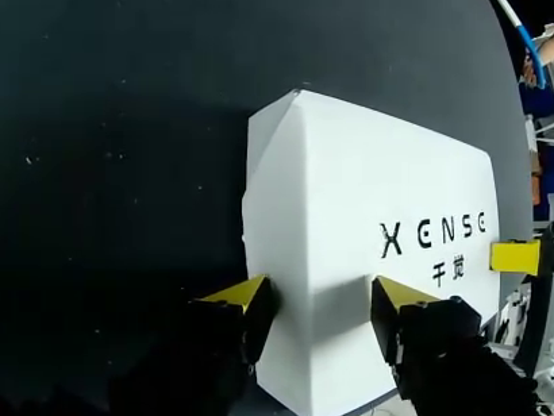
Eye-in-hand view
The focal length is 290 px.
Where along the depth axis is the spot at (499, 158), counting from the camera (inches)? Reply in plain English.
=> The depth is 11.8 inches.
i need the depth for the spot at (235, 374)
(in inches) Reply in plain English.
=> About 2.9 inches.
Is the spot at (465, 64) more than 20 inches from where the picture was taken?
=> No.
